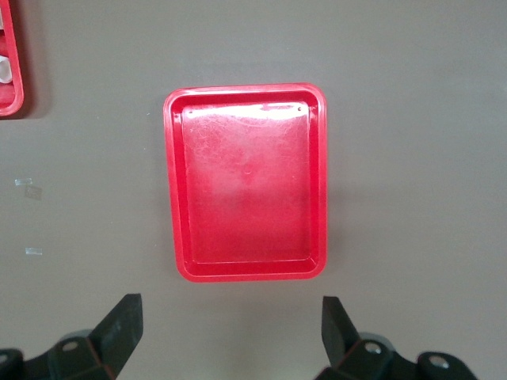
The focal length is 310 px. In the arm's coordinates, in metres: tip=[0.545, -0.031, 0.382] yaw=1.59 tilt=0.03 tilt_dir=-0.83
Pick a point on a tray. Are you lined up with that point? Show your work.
Tray: pixel (247, 182)
Where the gripper would land: (251, 195)
Gap right in the picture: about -0.008 m
Gap up in the picture: about 0.024 m
Picture right, in the arm's axes = (cos(yaw), sin(yaw)) = (cos(1.59), sin(1.59)) = (-0.019, 1.000)
Picture up, in the arm's axes = (-sin(yaw), cos(yaw)) = (-1.000, -0.019)
Move = gap right * picture right + gap up * picture up = -0.008 * (-0.019, 1.000) + 0.024 * (-1.000, -0.019) = (-0.024, -0.008) m
Goal = tip + move = (0.545, -0.031) + (-0.024, -0.008) = (0.521, -0.039) m
Length of the move = sqrt((-0.024)^2 + (-0.008)^2) = 0.025 m
Lined up (within 0.02 m)? 0.025 >= 0.02, so no
